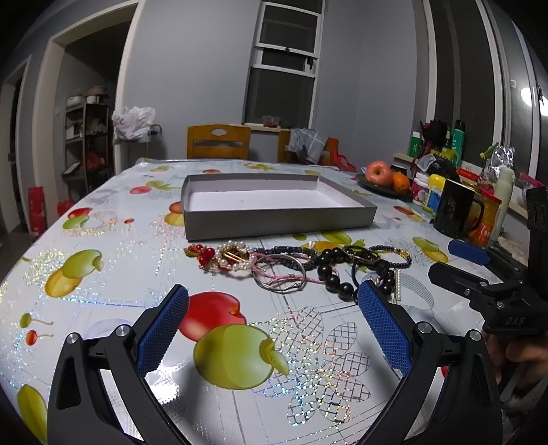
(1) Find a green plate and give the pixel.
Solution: Green plate not found
